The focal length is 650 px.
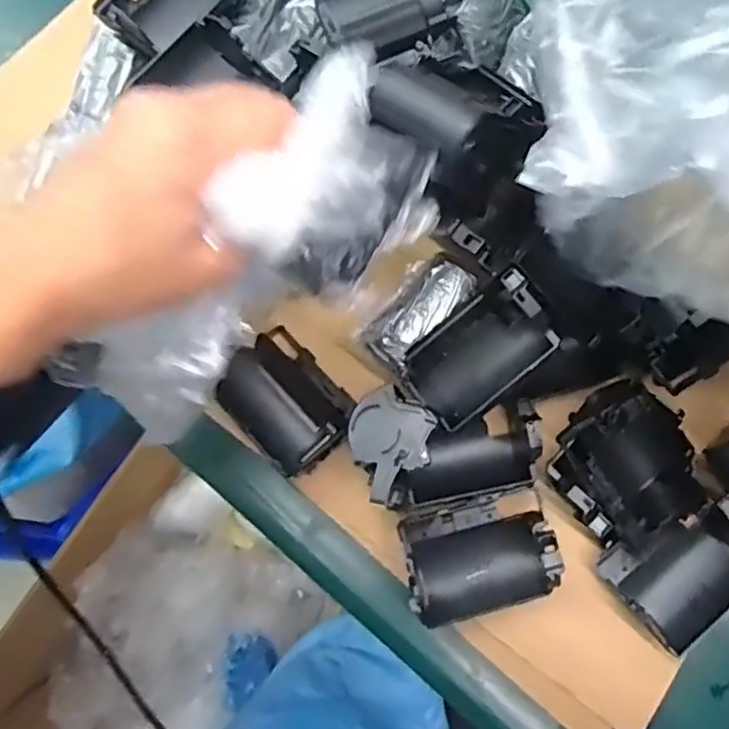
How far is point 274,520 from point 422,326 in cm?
13.1

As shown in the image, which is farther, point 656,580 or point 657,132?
point 656,580

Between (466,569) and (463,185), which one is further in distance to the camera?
(466,569)

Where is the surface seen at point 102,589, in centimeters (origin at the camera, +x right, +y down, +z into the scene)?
(-31.7, 28.0, 91.1)

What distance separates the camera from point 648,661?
12.42 inches

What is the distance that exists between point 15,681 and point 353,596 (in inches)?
28.53

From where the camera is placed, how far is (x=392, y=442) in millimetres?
292

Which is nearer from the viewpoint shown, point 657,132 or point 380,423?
point 657,132

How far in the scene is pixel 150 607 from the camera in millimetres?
963

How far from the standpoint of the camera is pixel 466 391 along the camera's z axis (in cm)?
30.6

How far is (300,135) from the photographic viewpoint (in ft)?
0.74

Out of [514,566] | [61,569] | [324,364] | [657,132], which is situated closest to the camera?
[657,132]

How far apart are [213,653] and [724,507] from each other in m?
0.80

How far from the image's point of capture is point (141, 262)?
226mm

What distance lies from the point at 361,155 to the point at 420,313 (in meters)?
0.11

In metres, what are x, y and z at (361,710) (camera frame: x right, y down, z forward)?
(0.005, 0.225, 0.449)

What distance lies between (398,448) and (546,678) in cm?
14.5

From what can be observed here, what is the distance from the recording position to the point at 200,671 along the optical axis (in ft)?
3.06

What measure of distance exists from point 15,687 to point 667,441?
888mm

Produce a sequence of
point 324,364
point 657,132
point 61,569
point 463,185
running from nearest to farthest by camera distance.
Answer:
point 657,132 → point 463,185 → point 324,364 → point 61,569

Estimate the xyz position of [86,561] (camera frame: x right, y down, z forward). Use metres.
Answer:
(-0.338, 0.244, 0.913)

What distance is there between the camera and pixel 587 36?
0.457 feet

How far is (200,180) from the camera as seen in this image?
0.698 ft
